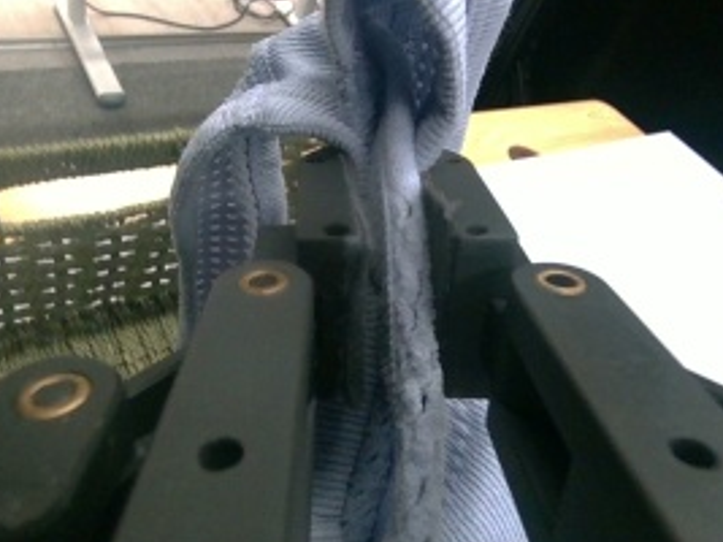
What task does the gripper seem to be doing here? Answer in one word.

Grasping

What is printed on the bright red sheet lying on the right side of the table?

The sheet is white and looks blank.

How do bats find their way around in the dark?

Many bats make high-pitched calls and listen for the echoes.

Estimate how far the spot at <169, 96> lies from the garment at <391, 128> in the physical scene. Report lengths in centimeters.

158.9

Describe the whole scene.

A black gripper with brass-colored rings at its joints is holding a piece of blue, textured fabric between its jaws. Behind it are a dark green woven or knitted item, a wooden surface and a plain white sheet. A grey floor, a metal leg and a dark cable can be seen in the background.

